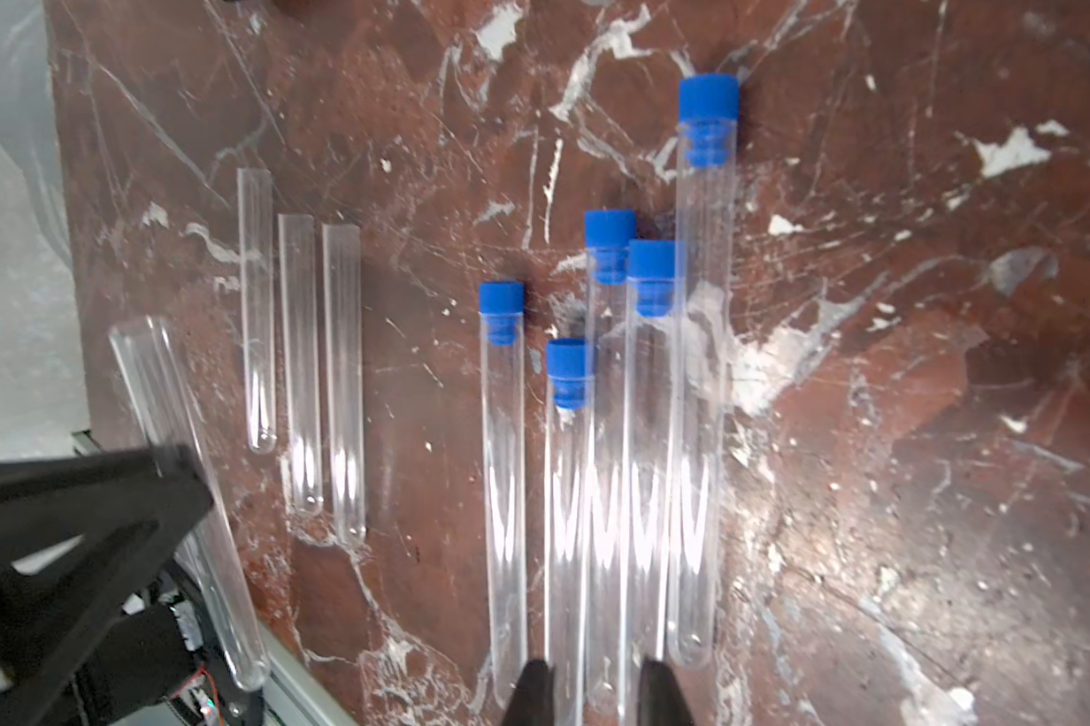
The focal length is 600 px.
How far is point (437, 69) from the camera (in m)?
0.23
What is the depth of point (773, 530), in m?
0.17
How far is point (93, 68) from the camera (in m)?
0.45
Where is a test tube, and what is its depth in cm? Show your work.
Pixel: (709, 92)
Edges: (694, 665), (709, 75)
Apparent size = sqrt((709 - 694)**2 + (665 - 75)**2) = 590 px
True size ~ 16.0 cm
Depth = focal length * true size / apparent size = 600 * 16.0 / 590 = 16.3 cm
